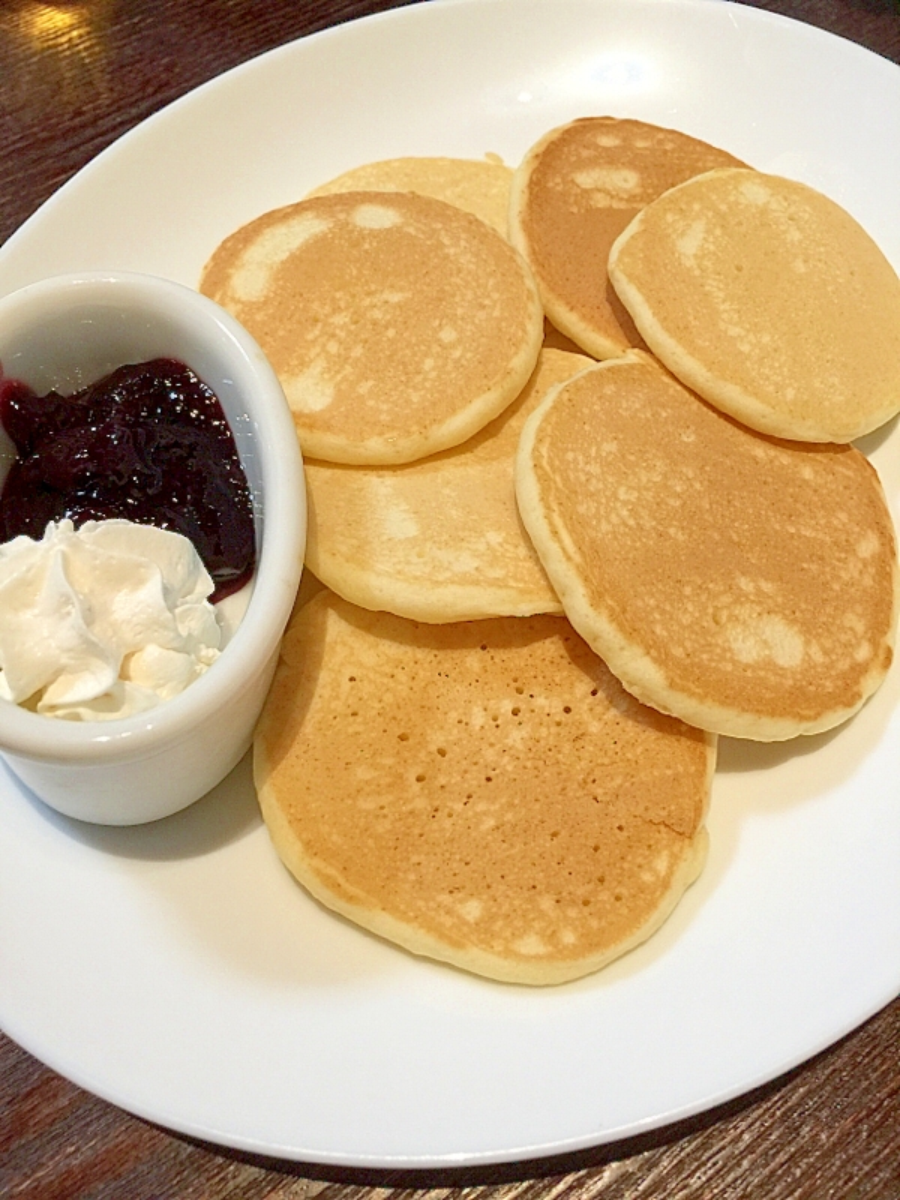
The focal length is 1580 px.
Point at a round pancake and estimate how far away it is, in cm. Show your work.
Pixel: (479, 791)
Edge pixels: (267, 701), (695, 876)
Span in the image = √((695 - 267)² + (876 - 701)²) = 462 px
Physical span ≈ 9.0 cm
Depth = focal length × physical span / span in the image = 1580 × 9.0 / 462 = 30.8 cm
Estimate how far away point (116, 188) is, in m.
0.372
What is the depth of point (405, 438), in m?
0.325
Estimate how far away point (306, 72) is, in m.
0.396
